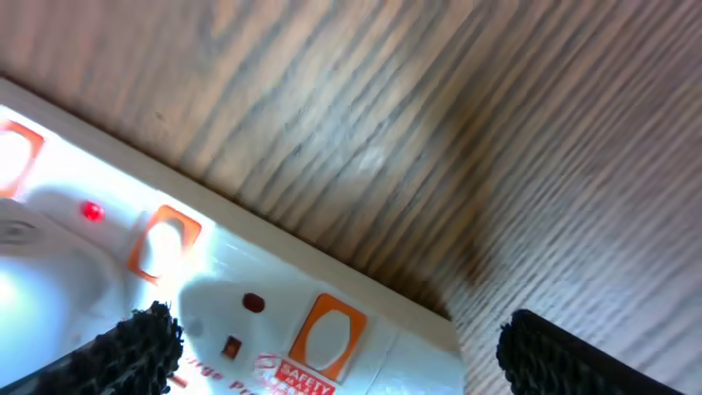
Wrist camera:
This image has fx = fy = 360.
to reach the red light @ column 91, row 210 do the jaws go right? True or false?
False
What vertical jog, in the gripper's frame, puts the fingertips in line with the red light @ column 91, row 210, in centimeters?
You'd move 2.4 centimeters up.
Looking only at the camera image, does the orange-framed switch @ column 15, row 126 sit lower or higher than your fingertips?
The orange-framed switch @ column 15, row 126 is higher in the camera image.
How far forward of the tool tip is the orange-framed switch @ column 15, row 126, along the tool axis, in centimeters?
It's 3.2 centimeters.
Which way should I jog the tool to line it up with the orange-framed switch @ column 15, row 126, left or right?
My answer: left.
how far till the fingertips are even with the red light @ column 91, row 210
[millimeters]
Looks like 20 millimeters.
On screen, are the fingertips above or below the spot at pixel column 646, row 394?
The fingertips appear above the spot at pixel column 646, row 394 in the image.
